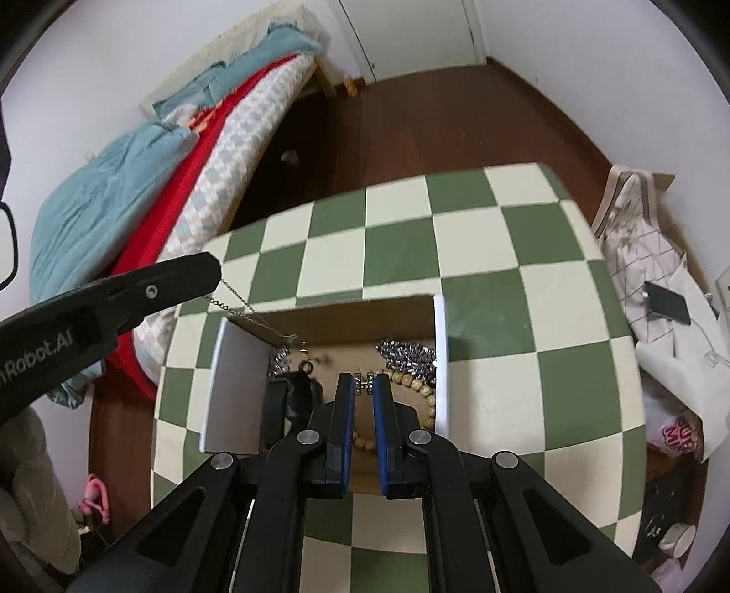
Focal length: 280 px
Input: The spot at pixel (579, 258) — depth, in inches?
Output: approximately 8.3 inches
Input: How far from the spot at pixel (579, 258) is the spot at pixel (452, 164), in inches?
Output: approximately 36.0 inches
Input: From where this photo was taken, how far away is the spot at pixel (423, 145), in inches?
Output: approximately 41.7 inches
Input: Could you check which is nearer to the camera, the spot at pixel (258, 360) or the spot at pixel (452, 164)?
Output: the spot at pixel (258, 360)
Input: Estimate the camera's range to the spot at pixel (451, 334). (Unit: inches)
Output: approximately 9.0 inches
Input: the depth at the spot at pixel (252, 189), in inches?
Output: approximately 52.9 inches
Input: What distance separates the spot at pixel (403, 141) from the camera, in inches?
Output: approximately 44.1 inches
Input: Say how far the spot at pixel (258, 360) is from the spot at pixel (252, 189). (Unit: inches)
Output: approximately 54.6 inches
